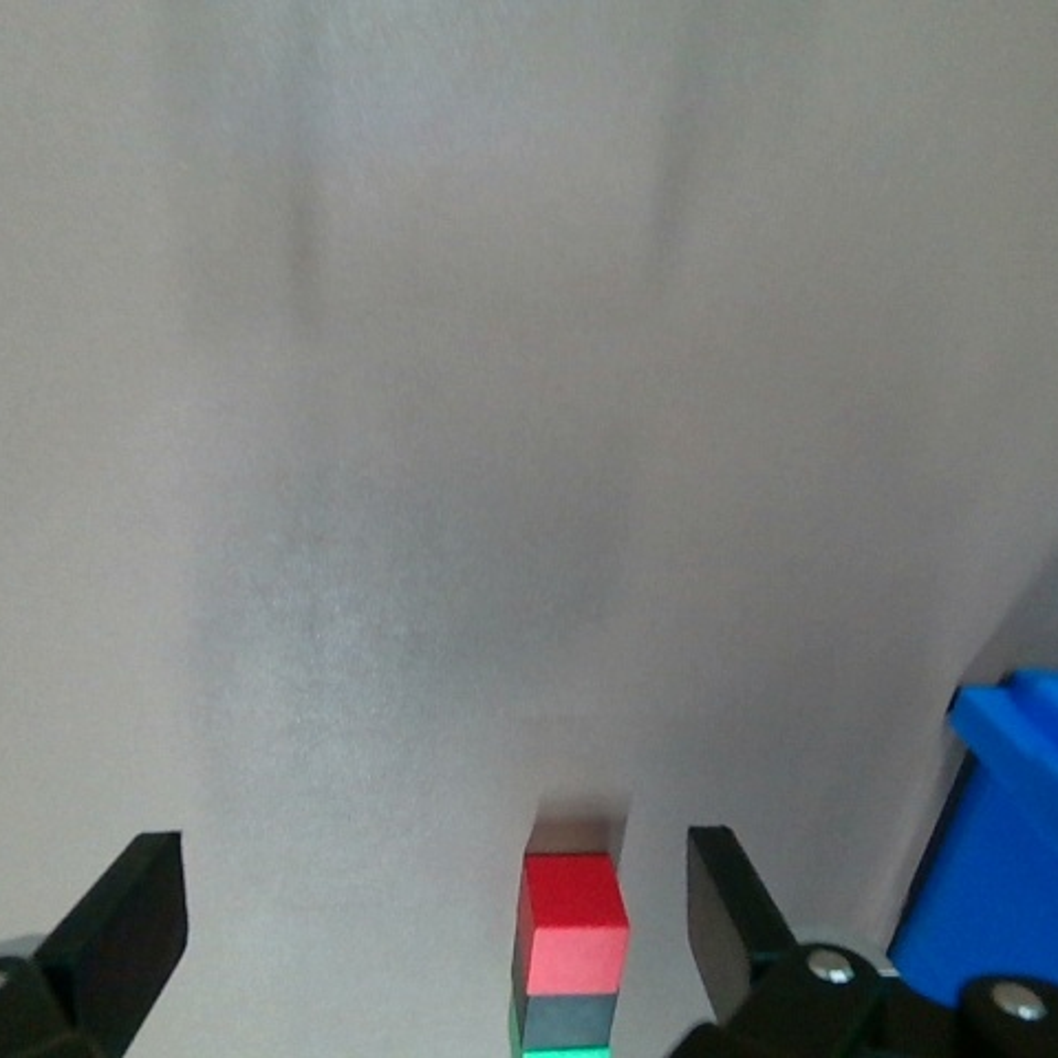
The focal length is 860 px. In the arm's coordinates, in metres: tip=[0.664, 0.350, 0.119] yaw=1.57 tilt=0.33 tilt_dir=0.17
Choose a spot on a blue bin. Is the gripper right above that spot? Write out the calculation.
Blue bin: at (1056, 880)
Where the gripper would land: (431, 554)
Error right in the image ≈ 0.201 m
Error up in the image ≈ -0.100 m
Image right, in the arm's axes = (cos(yaw), sin(yaw)) = (cos(1.57), sin(1.57)) = (0.001, 1.000)
Image up, in the arm's axes = (-sin(yaw), cos(yaw)) = (-1.000, 0.001)
Move = error right × image right + error up × image up = 0.201 × (0.001, 1.000) + (-0.100) × (-1.000, 0.001) = (0.100, 0.201) m
New position = tip + move = (0.664, 0.350) + (0.100, 0.201) = (0.764, 0.551) m
Distance to move = √(0.100² + 0.201²) = 0.225 m
Lined up (within 0.02 m)? 0.225 ≥ 0.02, so no
